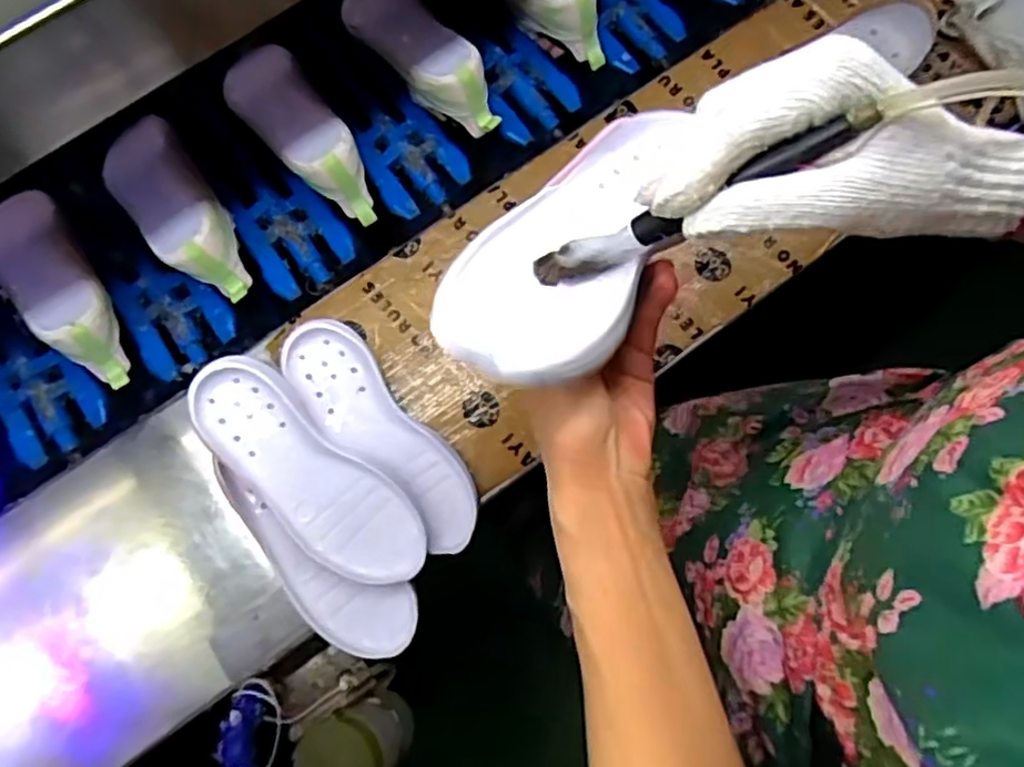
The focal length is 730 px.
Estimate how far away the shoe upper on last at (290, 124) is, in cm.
71.5
